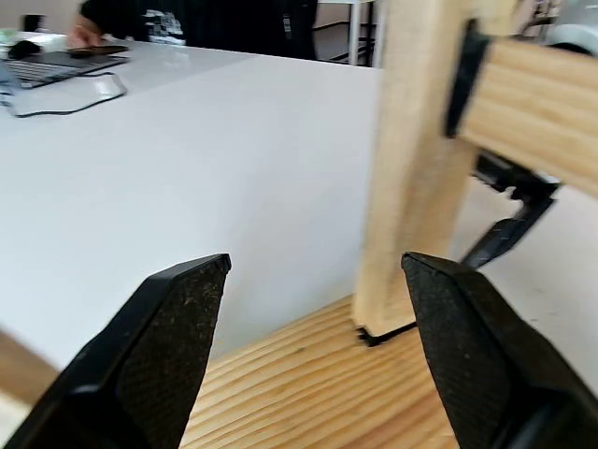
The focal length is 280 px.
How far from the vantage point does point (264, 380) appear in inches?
6.11

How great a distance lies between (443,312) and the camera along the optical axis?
7.2 cm

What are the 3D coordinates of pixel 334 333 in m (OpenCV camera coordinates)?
(0.017, 0.057, 0.175)

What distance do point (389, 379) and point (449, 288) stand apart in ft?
0.35

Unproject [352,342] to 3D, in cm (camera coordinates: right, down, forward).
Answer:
(2.8, 6.1, 17.1)

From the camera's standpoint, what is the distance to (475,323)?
59 mm

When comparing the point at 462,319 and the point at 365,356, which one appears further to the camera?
the point at 365,356

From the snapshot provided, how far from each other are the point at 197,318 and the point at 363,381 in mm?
113

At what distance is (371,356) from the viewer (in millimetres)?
165

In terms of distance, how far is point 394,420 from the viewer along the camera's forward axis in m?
0.14

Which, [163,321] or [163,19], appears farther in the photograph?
[163,19]

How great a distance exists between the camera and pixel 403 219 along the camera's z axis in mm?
130

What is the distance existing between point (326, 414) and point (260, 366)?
4.4 cm

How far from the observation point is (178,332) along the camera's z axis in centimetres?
6.7

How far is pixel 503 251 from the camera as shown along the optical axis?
0.598 feet

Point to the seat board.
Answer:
(308,383)

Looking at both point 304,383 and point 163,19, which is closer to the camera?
point 304,383

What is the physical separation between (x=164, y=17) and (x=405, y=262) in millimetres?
1066
